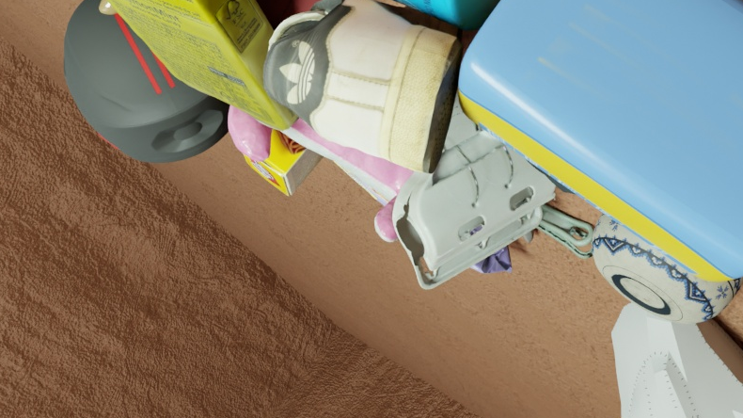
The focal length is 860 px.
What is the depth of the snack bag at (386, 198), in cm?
87.8
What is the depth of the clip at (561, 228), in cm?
74.9
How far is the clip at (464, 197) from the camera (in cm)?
64.2
